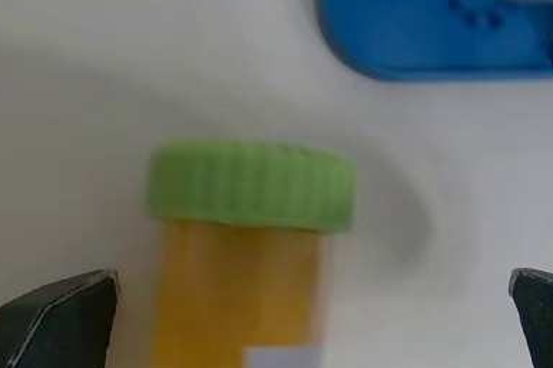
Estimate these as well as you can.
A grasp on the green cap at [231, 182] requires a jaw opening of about 1.3 centimeters.
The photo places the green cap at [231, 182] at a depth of 8.5 centimeters.
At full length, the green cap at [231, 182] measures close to 3.4 centimeters.
